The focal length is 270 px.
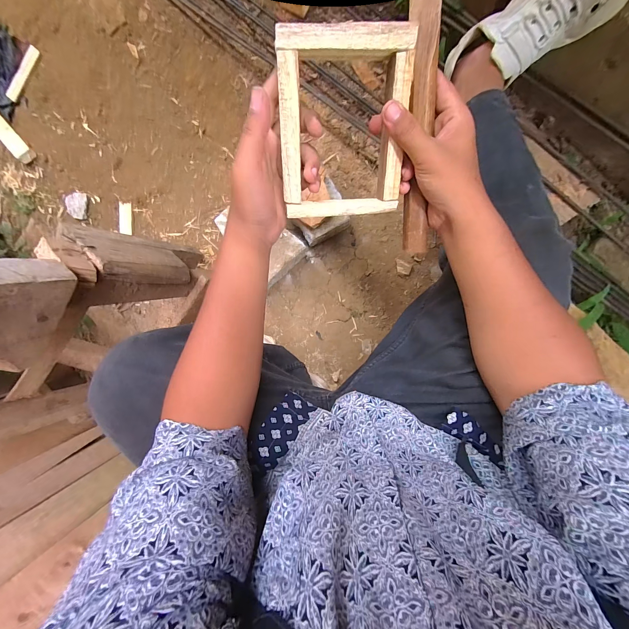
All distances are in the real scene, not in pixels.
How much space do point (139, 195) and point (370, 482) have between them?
92.4 centimetres

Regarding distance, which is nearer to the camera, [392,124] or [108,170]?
[392,124]

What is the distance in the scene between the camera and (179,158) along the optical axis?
0.751 meters

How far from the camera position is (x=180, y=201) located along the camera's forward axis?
2.497 ft

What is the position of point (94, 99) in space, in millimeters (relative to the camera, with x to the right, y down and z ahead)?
(-631, -615, 763)

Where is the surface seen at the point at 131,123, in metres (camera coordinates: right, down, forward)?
(-0.523, -0.548, 0.764)

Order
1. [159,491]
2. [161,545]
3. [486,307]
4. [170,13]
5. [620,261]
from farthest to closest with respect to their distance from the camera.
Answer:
[170,13], [620,261], [486,307], [159,491], [161,545]

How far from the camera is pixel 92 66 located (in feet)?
2.454

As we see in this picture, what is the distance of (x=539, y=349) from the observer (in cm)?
26.1

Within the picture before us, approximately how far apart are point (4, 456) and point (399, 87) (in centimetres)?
93.3

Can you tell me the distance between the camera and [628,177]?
563mm

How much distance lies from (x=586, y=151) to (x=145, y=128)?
3.672 ft

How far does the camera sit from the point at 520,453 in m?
0.270

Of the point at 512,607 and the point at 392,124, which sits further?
the point at 392,124

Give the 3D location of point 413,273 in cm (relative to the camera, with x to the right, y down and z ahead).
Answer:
(24.6, -10.1, 66.4)

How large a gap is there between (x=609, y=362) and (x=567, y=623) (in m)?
0.544

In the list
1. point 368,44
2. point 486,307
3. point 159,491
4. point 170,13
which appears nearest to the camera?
point 159,491

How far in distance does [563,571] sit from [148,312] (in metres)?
0.931

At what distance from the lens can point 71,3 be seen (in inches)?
28.54

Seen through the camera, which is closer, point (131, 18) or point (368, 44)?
point (368, 44)

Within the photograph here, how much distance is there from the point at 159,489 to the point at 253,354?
0.136 m

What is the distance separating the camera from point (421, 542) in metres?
0.200

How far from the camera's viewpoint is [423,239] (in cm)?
31.2
